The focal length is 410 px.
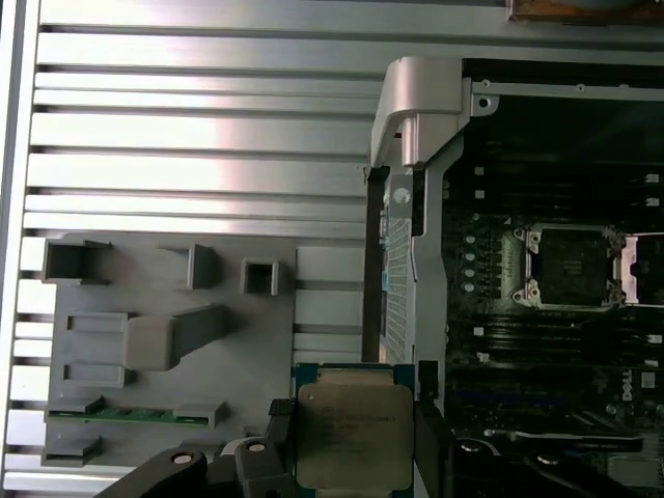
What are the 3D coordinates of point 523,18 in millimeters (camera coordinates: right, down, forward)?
(180, -219, 380)

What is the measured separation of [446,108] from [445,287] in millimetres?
91

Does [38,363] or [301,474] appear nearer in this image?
[301,474]

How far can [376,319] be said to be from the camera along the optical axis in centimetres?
35.1

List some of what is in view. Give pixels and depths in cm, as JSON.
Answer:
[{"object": "cpu", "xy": [353, 437], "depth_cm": 14.8}, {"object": "thin green memory stick", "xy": [130, 414], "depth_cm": 34.6}]

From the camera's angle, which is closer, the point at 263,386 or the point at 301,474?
the point at 301,474

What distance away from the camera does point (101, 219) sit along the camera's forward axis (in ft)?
1.235

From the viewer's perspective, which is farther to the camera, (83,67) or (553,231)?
(83,67)

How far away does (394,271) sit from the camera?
27.9cm

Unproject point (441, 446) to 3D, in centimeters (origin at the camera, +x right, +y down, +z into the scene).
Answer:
(3.1, 5.4, 11.4)

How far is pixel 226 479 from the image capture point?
0.335 ft

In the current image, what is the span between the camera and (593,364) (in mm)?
342

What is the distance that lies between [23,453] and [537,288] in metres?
0.474

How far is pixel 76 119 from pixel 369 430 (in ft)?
1.290

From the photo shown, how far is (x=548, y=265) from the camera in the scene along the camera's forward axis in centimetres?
34.6

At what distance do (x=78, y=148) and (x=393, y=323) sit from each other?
0.331 meters

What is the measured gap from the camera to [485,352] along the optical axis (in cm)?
34.0

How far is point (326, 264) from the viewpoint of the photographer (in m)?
0.372
